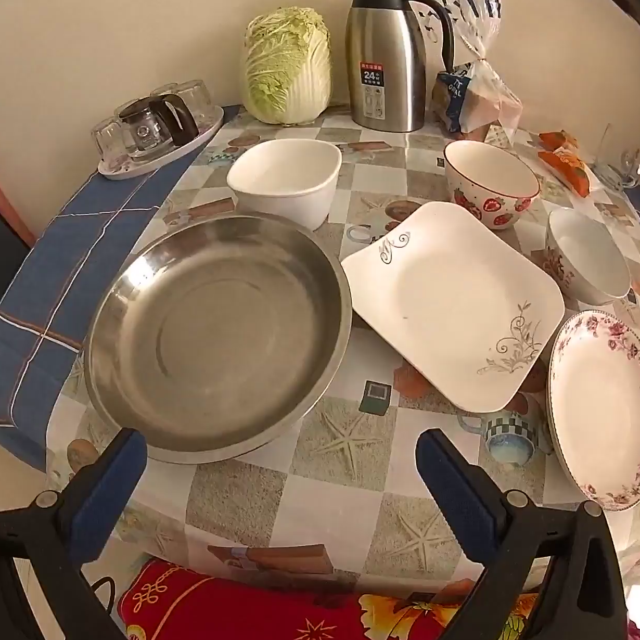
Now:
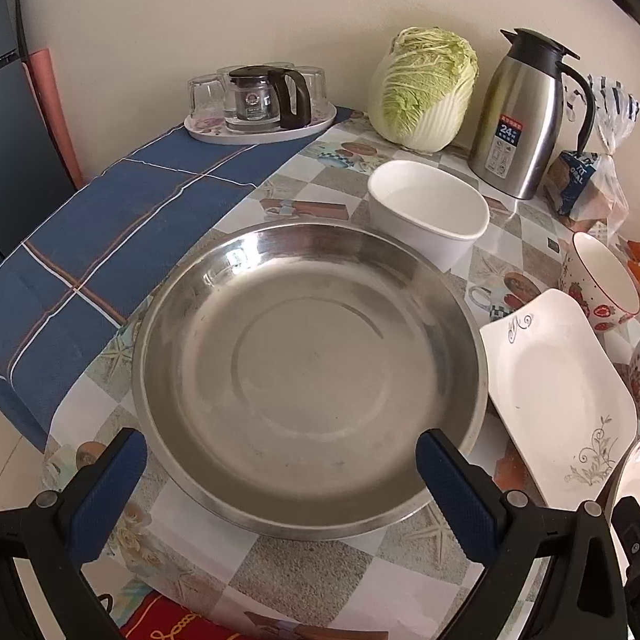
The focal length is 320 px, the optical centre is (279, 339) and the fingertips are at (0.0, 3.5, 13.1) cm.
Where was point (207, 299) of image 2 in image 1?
[127, 312]
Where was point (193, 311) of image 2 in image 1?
[120, 325]
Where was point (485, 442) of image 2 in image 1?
[375, 356]
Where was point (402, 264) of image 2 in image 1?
[269, 232]
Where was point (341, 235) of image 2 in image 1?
[218, 226]
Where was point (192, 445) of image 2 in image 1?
[139, 420]
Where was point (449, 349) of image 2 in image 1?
[319, 286]
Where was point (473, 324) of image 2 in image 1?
[334, 259]
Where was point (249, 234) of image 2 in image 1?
[148, 251]
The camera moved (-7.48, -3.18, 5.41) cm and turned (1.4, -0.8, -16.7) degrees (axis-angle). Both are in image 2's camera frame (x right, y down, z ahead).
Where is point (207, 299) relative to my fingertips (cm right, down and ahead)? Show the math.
In image 1: (127, 312)
Lens distortion: too large to triangulate
Depth ~ 25.0 cm
Right of the camera = (x - centre x) * depth / focal length = (207 - 279) * 25.0 / 320 = -5.6 cm
Down from the camera = (y - centre y) * depth / focal length = (299 - 339) * 25.0 / 320 = -3.1 cm
From the fingertips = (right, down, depth) - fingertips = (-5.6, -3.1, 25.0) - (0.0, 3.5, 13.1) = (-5.6, -6.6, 11.9) cm
Would closing now pinch that exact spot? no
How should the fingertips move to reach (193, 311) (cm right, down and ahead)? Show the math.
In image 1: (120, 325)
Lens distortion: too large to triangulate
Depth ~ 24.3 cm
Right of the camera ~ -6.7 cm
Down from the camera ~ -2.2 cm
From the fingertips = (right, down, depth) - fingertips = (-6.7, -2.2, 24.3) - (0.0, 3.5, 13.1) = (-6.7, -5.7, 11.2) cm
Would closing now pinch that exact spot? no
